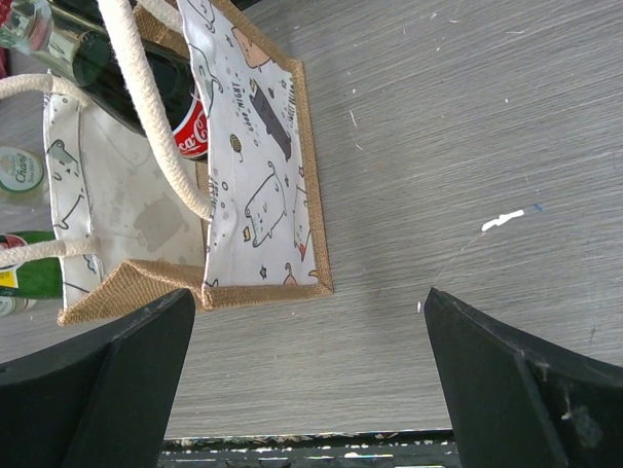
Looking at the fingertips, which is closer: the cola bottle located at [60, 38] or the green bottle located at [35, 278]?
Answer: the cola bottle
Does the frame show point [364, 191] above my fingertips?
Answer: yes
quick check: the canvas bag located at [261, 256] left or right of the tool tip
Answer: left
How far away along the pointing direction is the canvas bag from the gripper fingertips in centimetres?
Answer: ~8.6 cm
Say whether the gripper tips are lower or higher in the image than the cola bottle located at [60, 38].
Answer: lower
